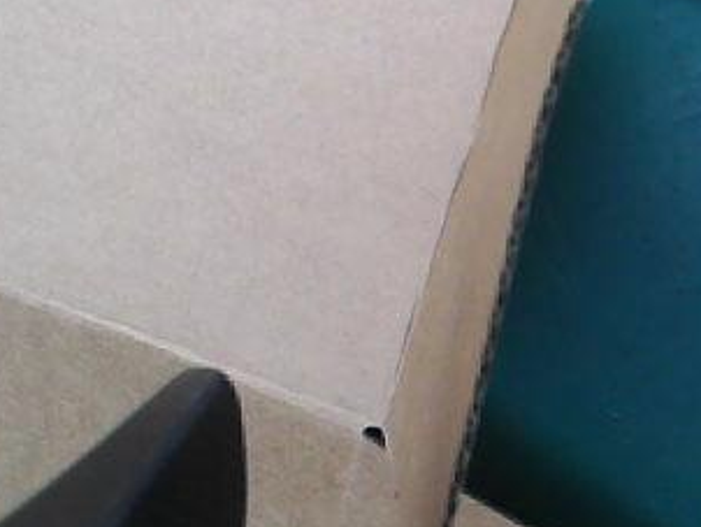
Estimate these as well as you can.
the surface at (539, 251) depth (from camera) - 22.4 cm
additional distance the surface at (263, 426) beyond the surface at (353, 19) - 5.1 cm
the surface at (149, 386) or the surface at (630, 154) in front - the surface at (630, 154)
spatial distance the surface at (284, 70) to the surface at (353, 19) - 1.9 cm
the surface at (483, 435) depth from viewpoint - 24.4 cm
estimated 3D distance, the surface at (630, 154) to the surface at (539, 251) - 2.8 cm
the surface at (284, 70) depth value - 22.9 cm
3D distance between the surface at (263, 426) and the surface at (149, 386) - 2.9 cm
